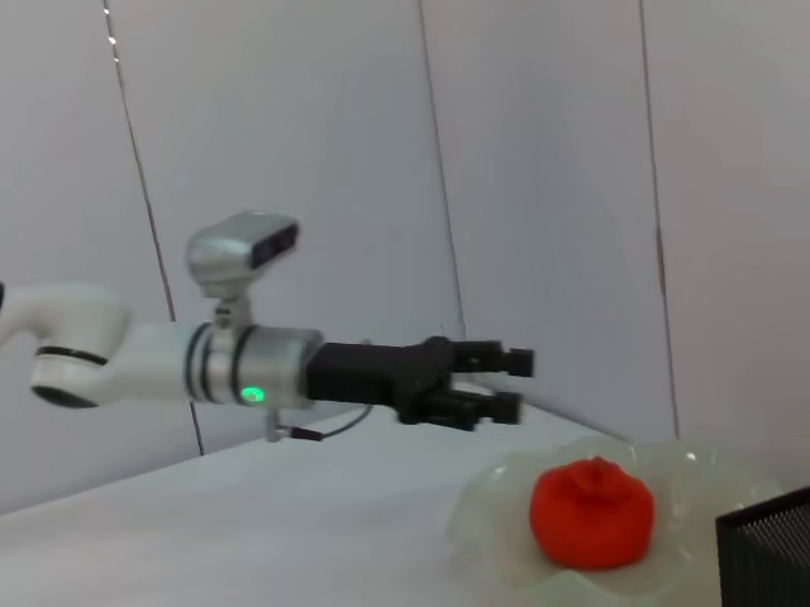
Operator: For a 3.7 cm opening, is the orange narrow enough?
(A) No (B) Yes
Robot: (A)
Operator: Compute the depth of the fruit plate in camera coordinates.
(A) 107 cm (B) 58 cm
Robot: (B)
